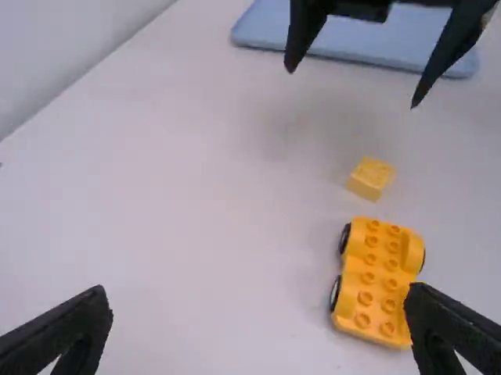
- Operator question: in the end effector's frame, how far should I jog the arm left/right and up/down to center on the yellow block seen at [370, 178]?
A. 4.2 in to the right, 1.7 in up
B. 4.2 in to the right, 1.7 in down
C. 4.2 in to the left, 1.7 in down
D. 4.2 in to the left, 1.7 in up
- B
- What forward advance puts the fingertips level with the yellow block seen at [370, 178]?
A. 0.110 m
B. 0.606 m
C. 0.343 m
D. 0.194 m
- D
